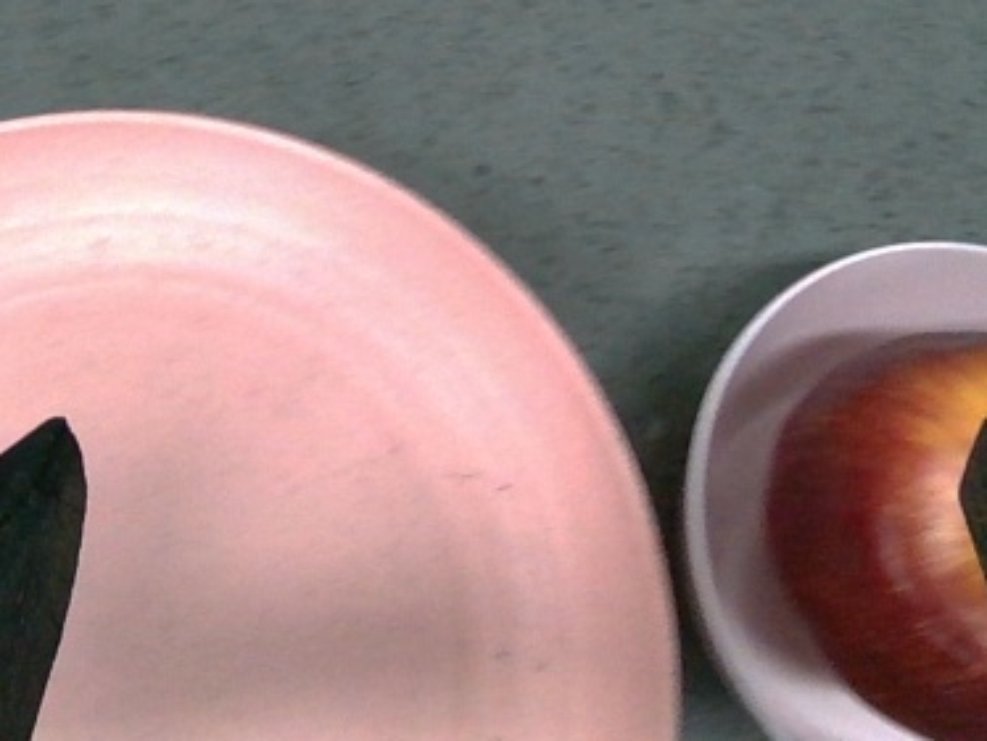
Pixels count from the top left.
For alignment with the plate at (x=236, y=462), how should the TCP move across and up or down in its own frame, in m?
Left: 0.049 m, down: 0.086 m
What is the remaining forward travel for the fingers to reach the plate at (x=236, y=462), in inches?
3.9 in
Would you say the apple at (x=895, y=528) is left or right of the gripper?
Right
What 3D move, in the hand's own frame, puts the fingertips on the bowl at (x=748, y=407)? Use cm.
Right: 6.1 cm, down: 7.1 cm, forward: 9.9 cm
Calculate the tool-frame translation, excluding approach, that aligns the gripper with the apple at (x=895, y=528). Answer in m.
Right: 0.072 m, down: 0.062 m
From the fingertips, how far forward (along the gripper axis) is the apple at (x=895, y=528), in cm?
5.4 cm
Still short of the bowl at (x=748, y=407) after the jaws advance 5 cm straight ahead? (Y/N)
Y
